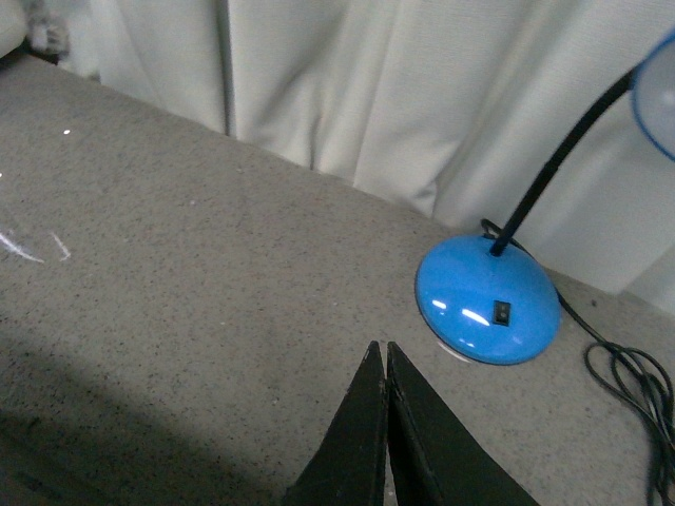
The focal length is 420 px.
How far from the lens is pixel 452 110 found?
1.175ft

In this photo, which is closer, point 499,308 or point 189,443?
point 189,443

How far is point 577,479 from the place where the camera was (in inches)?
12.58

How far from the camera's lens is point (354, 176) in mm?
476

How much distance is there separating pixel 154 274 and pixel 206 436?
0.159 m

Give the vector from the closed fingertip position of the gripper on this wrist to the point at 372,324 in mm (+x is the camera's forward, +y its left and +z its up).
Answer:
(280, -23, -37)

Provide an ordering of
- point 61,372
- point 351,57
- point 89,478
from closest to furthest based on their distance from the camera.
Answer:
point 89,478 → point 61,372 → point 351,57

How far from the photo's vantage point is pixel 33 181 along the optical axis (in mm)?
444

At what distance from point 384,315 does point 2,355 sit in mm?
317

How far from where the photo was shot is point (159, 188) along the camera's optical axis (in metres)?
0.453

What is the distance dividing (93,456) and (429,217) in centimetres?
37.3

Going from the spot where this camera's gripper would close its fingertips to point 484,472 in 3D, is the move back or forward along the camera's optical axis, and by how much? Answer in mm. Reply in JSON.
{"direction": "back", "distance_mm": 38}

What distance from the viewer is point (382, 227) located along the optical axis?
0.451 meters

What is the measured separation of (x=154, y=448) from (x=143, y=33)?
39.6 centimetres

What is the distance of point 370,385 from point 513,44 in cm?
33.1

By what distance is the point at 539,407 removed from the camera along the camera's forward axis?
1.149 ft

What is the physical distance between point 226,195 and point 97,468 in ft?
0.904

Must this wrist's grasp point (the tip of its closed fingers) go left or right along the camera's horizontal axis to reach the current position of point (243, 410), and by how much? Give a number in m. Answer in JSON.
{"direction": "left", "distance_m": 0.082}

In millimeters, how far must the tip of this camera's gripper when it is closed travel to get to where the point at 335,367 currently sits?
262

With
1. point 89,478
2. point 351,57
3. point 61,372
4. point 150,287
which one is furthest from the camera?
point 351,57

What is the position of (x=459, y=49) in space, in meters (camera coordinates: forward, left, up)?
(0.315, -0.092, 0.158)

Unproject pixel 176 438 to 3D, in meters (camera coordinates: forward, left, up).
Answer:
(0.309, 0.120, -0.133)

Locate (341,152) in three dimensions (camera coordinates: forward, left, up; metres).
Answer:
(0.473, -0.003, 0.119)

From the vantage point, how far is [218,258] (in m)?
0.407

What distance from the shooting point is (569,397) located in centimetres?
35.8

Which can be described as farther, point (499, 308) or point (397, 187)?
point (397, 187)

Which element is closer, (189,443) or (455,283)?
(189,443)
